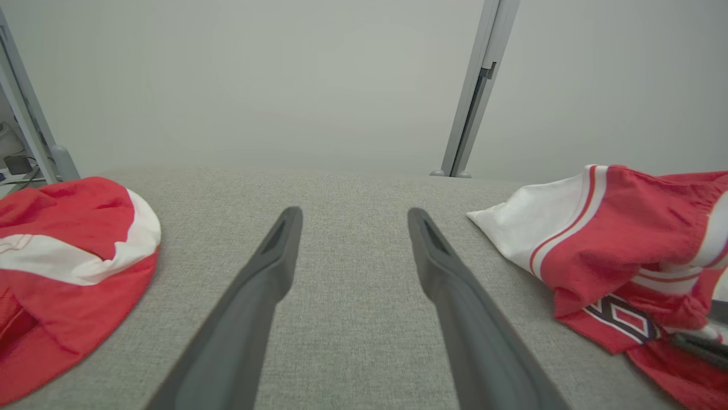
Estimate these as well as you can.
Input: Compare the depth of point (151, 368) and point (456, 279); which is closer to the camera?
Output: point (456, 279)
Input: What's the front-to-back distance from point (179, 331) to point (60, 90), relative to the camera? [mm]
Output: 435
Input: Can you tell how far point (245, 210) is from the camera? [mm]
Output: 294
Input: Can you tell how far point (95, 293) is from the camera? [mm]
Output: 180
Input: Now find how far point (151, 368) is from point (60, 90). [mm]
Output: 817
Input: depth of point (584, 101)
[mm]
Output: 632
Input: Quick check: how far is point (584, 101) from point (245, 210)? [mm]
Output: 761
